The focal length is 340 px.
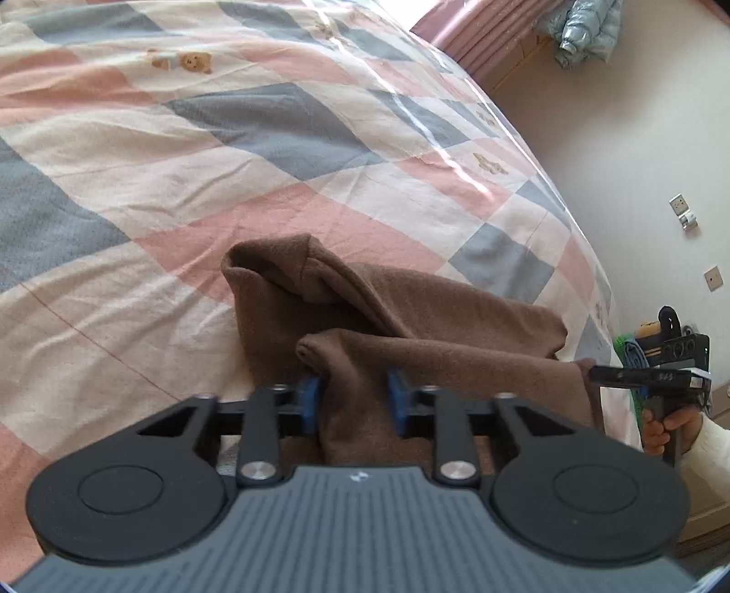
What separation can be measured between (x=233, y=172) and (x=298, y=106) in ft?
0.405

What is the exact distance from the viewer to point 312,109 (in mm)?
305

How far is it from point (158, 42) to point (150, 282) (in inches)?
10.08

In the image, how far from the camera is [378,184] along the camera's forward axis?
311mm

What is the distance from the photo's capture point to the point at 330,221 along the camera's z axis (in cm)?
25.0

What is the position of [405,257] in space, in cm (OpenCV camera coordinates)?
(3.6, -2.7, 27.0)

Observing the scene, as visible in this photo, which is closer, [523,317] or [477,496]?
[477,496]

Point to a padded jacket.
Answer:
(583,32)

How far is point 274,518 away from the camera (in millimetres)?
48

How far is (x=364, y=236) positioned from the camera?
259 millimetres

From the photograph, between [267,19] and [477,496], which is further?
[267,19]

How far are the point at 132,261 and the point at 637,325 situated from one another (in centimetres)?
186.3

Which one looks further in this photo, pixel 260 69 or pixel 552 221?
pixel 552 221

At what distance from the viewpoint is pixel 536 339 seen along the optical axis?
0.961 ft

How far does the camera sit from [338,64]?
0.391 m

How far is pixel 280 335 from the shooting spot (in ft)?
0.527

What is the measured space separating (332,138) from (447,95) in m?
0.522

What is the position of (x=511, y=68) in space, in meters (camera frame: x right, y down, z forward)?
(0.892, -1.322, 1.555)
